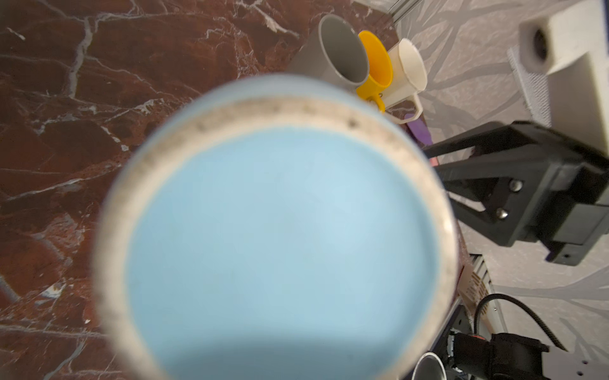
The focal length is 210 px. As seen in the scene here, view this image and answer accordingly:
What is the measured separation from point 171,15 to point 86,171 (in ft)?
0.640

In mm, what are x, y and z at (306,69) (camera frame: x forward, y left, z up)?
(251, -4, 132)

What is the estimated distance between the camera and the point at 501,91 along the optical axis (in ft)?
1.734

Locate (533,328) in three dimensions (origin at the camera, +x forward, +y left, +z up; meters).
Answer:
(0.593, -0.641, -0.363)

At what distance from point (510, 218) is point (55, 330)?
0.344m

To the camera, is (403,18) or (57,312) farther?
(403,18)

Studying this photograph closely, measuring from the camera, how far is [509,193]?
0.145m

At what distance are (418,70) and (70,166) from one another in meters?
0.481

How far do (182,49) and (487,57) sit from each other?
0.683m

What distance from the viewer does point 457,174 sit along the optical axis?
0.505 ft

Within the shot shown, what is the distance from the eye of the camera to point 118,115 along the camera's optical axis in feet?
0.688

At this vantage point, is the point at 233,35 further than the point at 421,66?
No

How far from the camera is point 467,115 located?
592 millimetres

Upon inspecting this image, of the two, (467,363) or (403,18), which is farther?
(403,18)

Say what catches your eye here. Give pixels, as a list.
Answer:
- cream mug (410, 66)

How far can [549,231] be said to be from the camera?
0.447ft

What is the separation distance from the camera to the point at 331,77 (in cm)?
23.5

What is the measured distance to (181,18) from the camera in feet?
0.862
